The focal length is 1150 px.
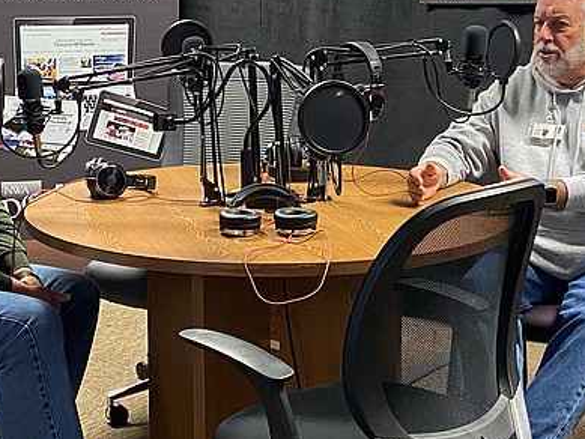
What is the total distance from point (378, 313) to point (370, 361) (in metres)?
0.08

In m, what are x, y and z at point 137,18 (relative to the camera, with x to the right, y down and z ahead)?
(-0.58, -0.76, 4.30)

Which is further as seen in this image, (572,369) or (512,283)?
(572,369)

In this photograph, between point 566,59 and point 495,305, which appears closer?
point 495,305

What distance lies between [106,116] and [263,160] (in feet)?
4.59

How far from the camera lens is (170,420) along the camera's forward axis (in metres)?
2.99

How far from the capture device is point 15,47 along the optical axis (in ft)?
13.8

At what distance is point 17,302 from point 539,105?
5.11ft

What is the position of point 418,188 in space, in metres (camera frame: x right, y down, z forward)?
(0.31, -0.08, 2.86)

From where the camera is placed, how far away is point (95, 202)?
2900 millimetres

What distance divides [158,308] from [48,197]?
1.39 ft

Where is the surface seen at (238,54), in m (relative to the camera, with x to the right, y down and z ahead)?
(-0.13, -0.40, 2.77)

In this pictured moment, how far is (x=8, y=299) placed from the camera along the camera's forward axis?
7.85 feet

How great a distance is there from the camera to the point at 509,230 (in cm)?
190

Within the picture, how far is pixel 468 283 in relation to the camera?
6.14 feet

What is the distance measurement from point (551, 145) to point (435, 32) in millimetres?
1213

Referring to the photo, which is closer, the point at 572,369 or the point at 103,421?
the point at 572,369

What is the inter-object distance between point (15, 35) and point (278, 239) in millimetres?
2130

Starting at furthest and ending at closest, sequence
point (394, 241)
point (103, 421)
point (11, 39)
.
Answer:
point (11, 39) → point (103, 421) → point (394, 241)

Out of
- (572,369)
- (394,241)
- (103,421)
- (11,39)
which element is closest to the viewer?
(394,241)

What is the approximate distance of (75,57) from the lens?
14.0ft

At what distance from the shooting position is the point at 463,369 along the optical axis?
191cm

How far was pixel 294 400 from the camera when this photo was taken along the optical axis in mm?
2106
